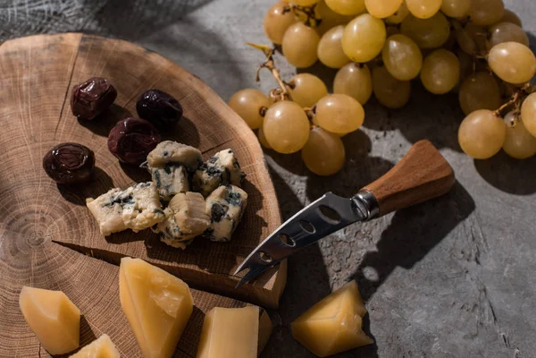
The Euclidean distance from the green grape at pixel (x=286, y=127) to point (x=249, y=25) measures 0.135 m.
From the lens, the crumbled blue cheese at pixel (x=127, y=208) is about 0.421 m away.
In the depth comparison of the green grape at pixel (x=286, y=127) and point (x=224, y=10), the closer one is the green grape at pixel (x=286, y=127).
